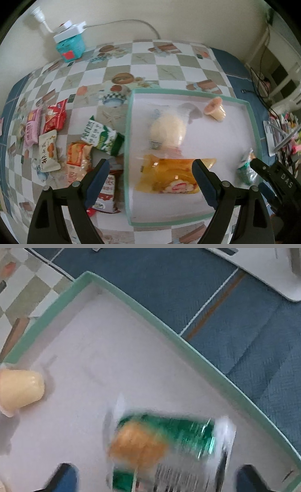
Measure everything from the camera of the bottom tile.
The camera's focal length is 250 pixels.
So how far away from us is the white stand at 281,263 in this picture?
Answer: 179 mm.
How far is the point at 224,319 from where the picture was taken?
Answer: 181 mm.
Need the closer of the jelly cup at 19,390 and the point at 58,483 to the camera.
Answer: The point at 58,483.
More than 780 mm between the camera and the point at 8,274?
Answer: No.
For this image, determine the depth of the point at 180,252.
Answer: 218 mm.
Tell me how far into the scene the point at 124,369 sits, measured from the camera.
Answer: 191 mm.
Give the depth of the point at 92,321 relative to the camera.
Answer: 219 mm.
